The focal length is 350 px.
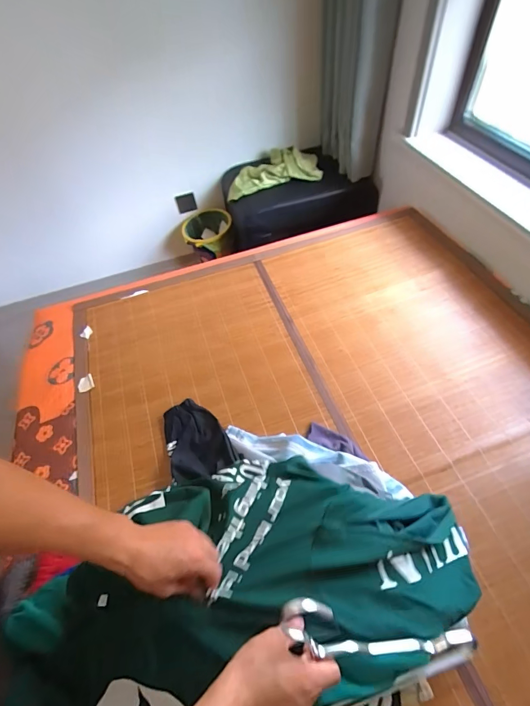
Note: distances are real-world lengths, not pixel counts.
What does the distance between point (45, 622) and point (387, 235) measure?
1.34 meters

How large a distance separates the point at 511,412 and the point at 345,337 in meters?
0.42

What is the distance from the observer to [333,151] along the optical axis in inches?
69.66

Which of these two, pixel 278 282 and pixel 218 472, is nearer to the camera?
pixel 218 472

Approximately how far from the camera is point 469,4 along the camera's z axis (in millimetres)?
1132

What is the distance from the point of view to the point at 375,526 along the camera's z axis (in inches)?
20.69

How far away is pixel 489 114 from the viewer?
140.9 centimetres

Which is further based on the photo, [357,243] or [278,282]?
[357,243]

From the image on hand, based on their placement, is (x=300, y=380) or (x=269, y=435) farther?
(x=300, y=380)

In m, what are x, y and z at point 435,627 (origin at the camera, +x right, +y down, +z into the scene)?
(0.231, 0.371, 0.474)

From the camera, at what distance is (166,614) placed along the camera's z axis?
1.559 ft

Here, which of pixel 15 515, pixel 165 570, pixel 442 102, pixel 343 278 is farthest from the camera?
pixel 442 102

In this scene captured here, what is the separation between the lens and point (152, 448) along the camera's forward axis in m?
0.81

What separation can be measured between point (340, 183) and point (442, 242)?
0.58 m

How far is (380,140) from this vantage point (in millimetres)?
1720

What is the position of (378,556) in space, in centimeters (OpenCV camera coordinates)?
(16.1, 28.8, 49.6)

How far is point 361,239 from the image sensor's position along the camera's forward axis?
1.24 m

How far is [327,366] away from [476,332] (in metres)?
0.41

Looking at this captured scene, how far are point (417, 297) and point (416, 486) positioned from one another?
1.809 ft

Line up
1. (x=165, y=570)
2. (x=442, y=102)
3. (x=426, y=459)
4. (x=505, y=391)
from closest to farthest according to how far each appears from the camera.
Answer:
(x=165, y=570) < (x=426, y=459) < (x=505, y=391) < (x=442, y=102)

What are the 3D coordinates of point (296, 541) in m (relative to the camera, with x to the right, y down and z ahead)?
(0.047, 0.277, 0.515)

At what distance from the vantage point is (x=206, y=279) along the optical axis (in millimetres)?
1132

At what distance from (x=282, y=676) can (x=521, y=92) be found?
1.94m
